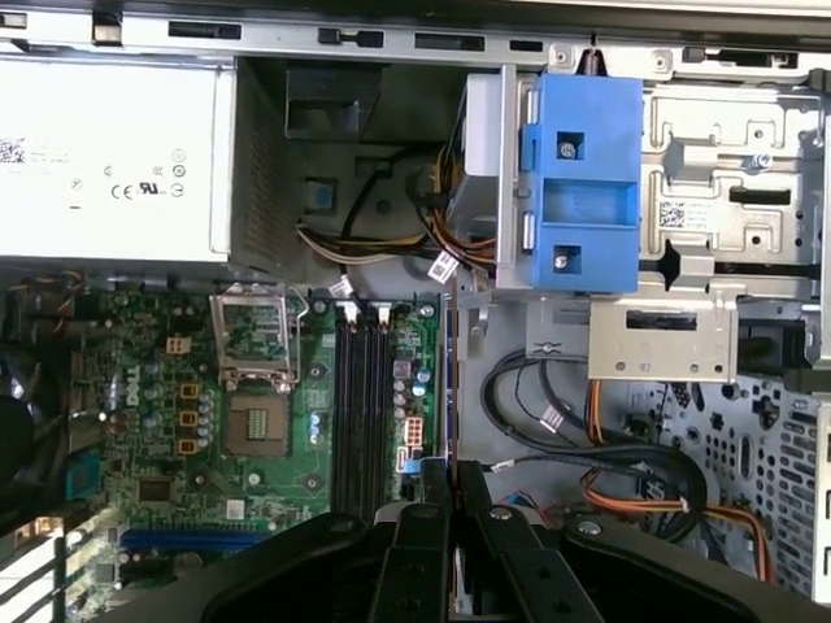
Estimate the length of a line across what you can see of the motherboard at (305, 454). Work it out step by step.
Real span ~ 22.9 cm
Edges: (82, 456), (431, 453)
Span in the image = sqrt((431 - 82)**2 + (456 - 453)**2) = 349 px
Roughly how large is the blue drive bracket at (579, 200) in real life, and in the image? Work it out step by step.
Real span ~ 8.2 cm
Edges: (577, 289), (583, 75)
Span in the image = sqrt((583 - 577)**2 + (289 - 75)**2) = 214 px
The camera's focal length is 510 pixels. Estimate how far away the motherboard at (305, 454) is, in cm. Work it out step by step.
Depth = focal length * real span / span in the image = 510 * 22.9 / 349 = 33.5 cm
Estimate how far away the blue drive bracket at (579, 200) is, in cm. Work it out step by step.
Depth = focal length * real span / span in the image = 510 * 8.2 / 214 = 19.5 cm
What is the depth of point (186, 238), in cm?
20.1
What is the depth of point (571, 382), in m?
0.36
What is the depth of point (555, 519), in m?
0.36
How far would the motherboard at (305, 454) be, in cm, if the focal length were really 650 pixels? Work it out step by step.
Depth = focal length * real span / span in the image = 650 * 22.9 / 349 = 42.7 cm
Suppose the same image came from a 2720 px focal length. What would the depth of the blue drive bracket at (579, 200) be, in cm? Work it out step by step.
Depth = focal length * real span / span in the image = 2720 * 8.2 / 214 = 104.2 cm
